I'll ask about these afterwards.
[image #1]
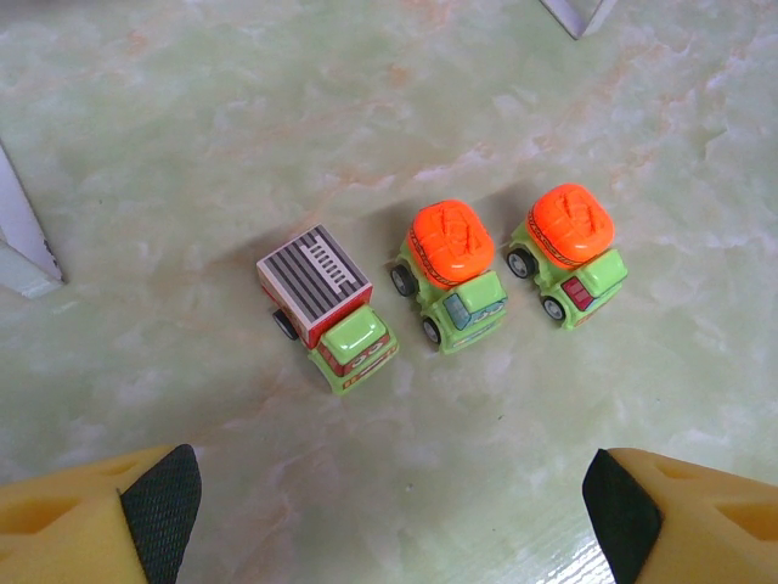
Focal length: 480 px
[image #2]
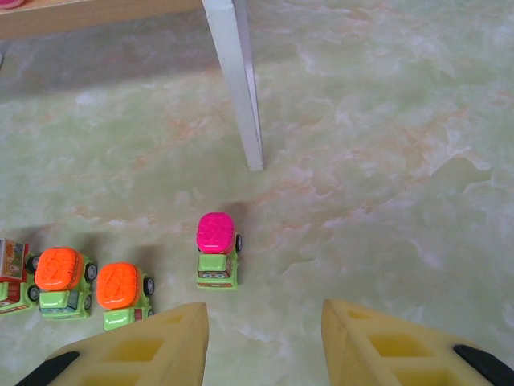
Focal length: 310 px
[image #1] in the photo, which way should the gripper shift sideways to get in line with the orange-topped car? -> Right.
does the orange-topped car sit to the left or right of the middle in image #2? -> Left.
